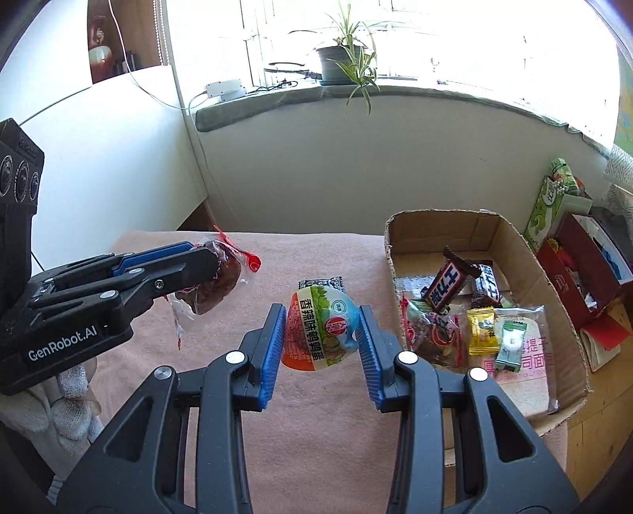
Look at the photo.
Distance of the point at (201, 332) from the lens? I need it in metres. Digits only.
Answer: 0.254
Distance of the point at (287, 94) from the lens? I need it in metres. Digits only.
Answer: 0.558
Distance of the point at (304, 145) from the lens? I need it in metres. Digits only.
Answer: 0.648
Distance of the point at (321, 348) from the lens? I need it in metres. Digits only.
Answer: 0.102
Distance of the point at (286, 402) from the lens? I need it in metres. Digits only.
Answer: 0.188
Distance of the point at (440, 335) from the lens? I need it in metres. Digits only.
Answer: 0.177
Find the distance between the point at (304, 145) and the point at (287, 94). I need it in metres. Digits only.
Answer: 0.158
